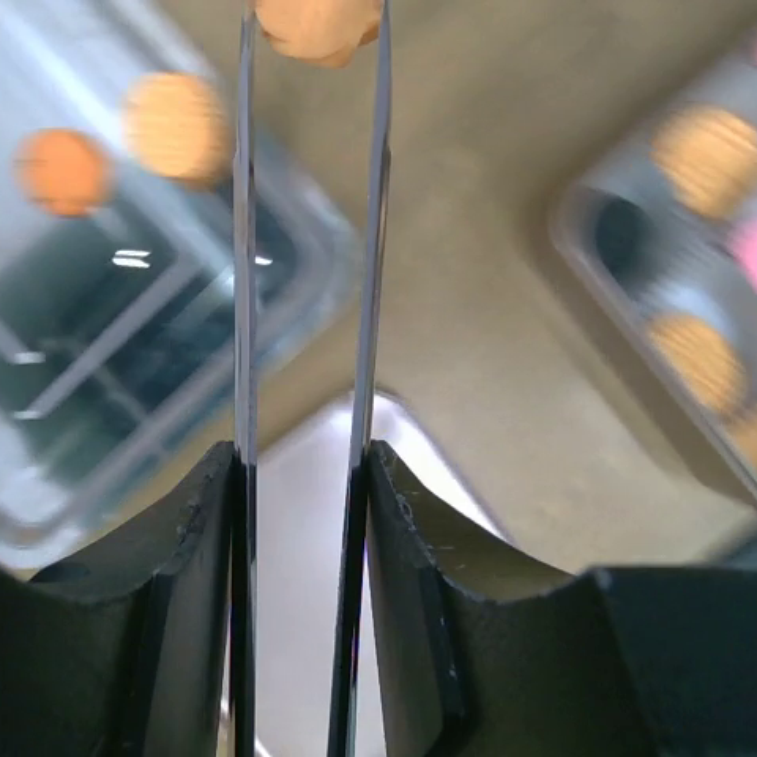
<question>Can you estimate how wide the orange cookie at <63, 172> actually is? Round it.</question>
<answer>about 5 centimeters</answer>
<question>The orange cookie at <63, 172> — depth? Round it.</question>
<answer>about 31 centimeters</answer>
